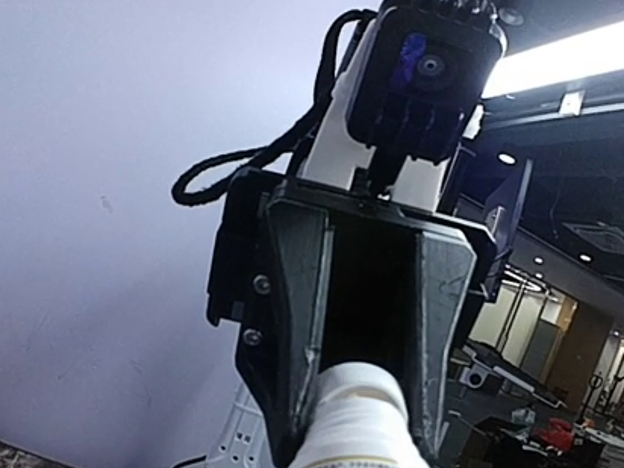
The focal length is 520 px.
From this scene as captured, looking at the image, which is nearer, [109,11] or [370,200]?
[370,200]

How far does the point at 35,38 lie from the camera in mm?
689

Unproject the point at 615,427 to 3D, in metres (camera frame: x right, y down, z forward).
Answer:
(3.029, 1.918, 4.323)

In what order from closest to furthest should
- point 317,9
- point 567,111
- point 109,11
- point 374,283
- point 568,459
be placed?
point 374,283 < point 567,111 < point 109,11 < point 317,9 < point 568,459

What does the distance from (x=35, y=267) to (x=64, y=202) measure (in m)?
0.108

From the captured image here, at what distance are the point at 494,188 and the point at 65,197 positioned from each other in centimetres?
71.6

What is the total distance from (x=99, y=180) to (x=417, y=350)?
2.312 feet

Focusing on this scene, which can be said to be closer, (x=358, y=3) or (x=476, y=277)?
(x=476, y=277)

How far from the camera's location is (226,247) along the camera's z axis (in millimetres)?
189

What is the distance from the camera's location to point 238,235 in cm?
18.6

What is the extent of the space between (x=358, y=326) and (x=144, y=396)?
69.5cm

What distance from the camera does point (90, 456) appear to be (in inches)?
29.64

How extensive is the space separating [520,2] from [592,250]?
3.156 metres

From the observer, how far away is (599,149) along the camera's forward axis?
12.135 feet

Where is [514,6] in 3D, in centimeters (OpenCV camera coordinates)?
(105.3, -123.2, 245.6)

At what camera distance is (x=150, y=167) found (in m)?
0.759

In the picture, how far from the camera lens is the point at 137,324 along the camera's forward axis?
0.768m

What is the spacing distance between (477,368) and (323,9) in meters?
0.688

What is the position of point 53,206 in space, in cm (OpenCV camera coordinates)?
(-38.9, -4.5, 72.0)

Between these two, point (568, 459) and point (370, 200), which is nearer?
point (370, 200)

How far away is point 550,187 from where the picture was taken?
457.7 centimetres

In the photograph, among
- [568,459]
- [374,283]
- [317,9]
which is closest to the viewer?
[374,283]

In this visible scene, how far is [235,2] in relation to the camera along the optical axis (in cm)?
77.3
